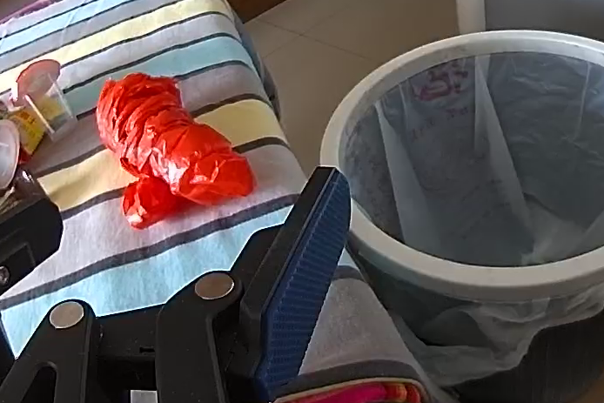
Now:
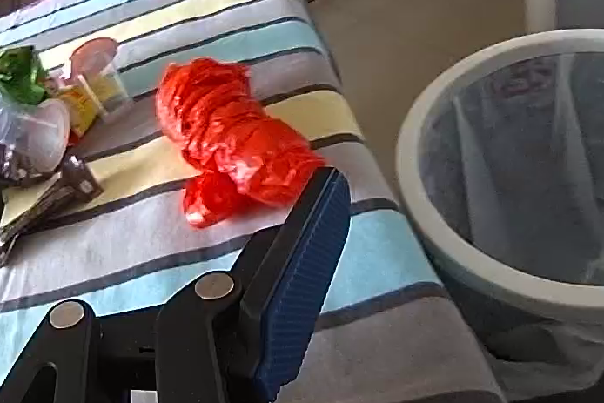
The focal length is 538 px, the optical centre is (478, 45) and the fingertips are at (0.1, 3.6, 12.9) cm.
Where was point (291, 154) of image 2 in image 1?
[214, 154]
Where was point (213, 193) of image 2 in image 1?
[150, 196]
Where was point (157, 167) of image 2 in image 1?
[100, 178]
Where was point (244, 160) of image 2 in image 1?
[174, 162]
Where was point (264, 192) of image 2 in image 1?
[193, 191]
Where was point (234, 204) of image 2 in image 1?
[170, 205]
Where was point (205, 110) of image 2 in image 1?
[139, 120]
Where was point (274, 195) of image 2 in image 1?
[203, 193]
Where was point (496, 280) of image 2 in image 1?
[419, 269]
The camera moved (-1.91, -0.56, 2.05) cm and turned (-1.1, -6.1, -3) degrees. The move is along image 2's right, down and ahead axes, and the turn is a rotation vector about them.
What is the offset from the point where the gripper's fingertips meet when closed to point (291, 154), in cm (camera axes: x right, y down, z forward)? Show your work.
Same point in image 1: (214, 154)
Lens distortion: too large to triangulate
Depth by eye ≈ 20.5 cm
Right of the camera ≈ -7.6 cm
Down from the camera ≈ 4.4 cm
From the fingertips = (right, down, depth) - fingertips = (-7.6, 4.4, 20.5) - (0.1, 3.6, 12.9) = (-7.7, 0.8, 7.6) cm
Would closing now pinch that exact spot? no
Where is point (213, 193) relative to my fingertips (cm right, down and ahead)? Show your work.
Same point in image 1: (150, 196)
Lens distortion: too large to triangulate
Depth by eye ≈ 20.7 cm
Right of the camera ≈ -11.5 cm
Down from the camera ≈ 6.4 cm
From the fingertips = (right, down, depth) - fingertips = (-11.5, 6.4, 20.7) - (0.1, 3.6, 12.9) = (-11.6, 2.8, 7.8) cm
Would closing now pinch that exact spot? no
